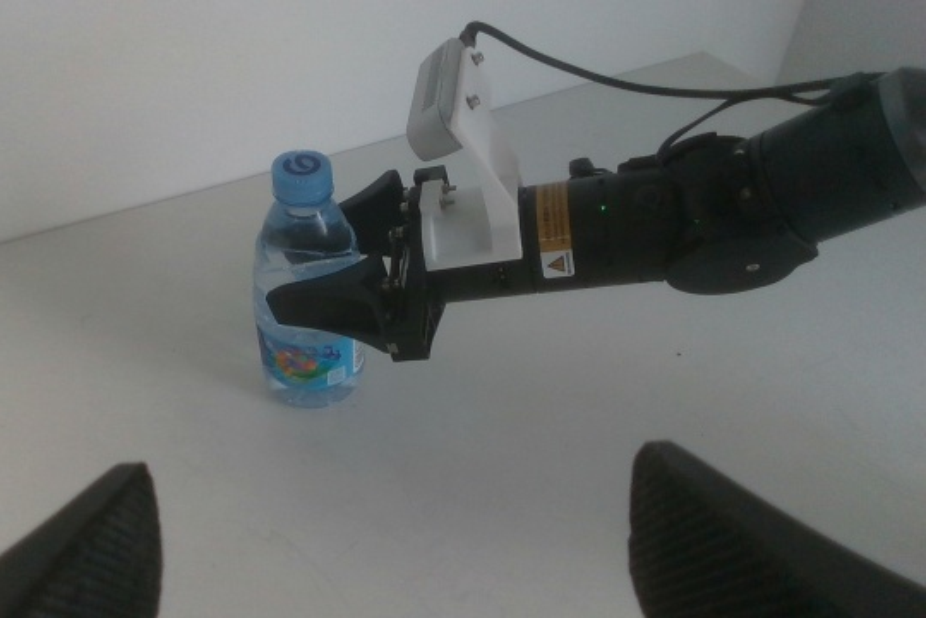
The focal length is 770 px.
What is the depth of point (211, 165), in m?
0.65
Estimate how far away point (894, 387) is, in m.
0.50
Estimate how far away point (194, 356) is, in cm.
51.9
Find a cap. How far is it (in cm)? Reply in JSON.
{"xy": [302, 165], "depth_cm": 39.1}
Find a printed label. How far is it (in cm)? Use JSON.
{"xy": [554, 220], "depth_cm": 34.7}
